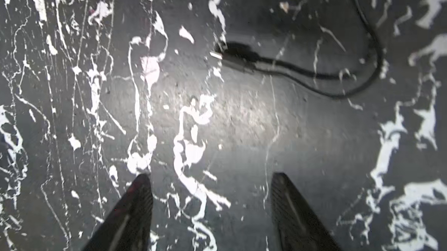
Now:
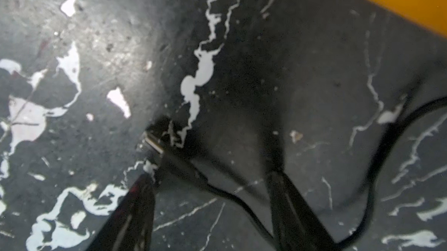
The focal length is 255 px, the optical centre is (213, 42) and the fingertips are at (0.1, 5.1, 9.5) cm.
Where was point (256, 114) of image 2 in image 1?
[254, 4]
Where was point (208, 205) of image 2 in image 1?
[262, 85]
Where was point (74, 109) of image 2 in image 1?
[168, 50]
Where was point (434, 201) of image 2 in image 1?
[420, 5]
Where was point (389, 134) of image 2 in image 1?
out of view
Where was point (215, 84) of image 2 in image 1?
out of view
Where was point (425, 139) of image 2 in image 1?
out of view
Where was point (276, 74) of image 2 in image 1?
out of view
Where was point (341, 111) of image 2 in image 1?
out of view
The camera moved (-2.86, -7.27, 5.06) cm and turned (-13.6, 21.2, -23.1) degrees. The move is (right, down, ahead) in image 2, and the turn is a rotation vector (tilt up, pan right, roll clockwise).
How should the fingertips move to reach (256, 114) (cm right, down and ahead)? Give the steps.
Match in image 1: (254, 4)
Lens distortion: small
Corrected for the turn = (254, 4) rotated by (13.6, -21.2, 23.1) degrees = (186, -59)
Disparity in y = -59 - 114 = -173 px
Pixels from centre = -59 - 42 = -101 px
Depth = (focal length * move down - pixels from centre * move ahead) / disparity = (255 * (-7.27) - (-101) * 5.06) / (-173) = (-1853.85 - (-511.06)) / (-173) = -1342.79 / (-173) = 7.8 cm
Right of the camera = (x - centre x) * depth / focal length = (256 - 213) * 7.8 / 255 = 1.3 cm
Down from the camera = (y - centre y) * depth / focal length = (114 - 42) * 7.8 / 255 = 2.2 cm
From the fingertips = (right, down, depth) - fingertips = (1.3, 2.2, 7.8) - (0.1, 5.1, 9.5) = (1.2, -2.9, -1.7) cm
Between the fingers? no
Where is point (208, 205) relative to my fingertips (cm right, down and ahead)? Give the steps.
Match in image 1: (262, 85)
Lens distortion: small
Corrected for the turn = (262, 85) rotated by (13.6, -21.2, 23.1) degrees = (160, 22)
Disparity in y = 22 - 205 = -183 px
Pixels from centre = 22 - 42 = -20 px
Depth = (focal length * move down - pixels from centre * move ahead) / disparity = (255 * (-7.27) - (-20) * 5.06) / (-183) = (-1853.85 - (-101.2)) / (-183) = -1752.65 / (-183) = 9.6 cm
Right of the camera: about -0.2 cm
Down from the camera: about 5.7 cm
From the fingertips = (right, down, depth) - fingertips = (-0.2, 5.7, 9.6) - (0.1, 5.1, 9.5) = (-0.3, 0.6, 0.1) cm
Between the fingers? yes
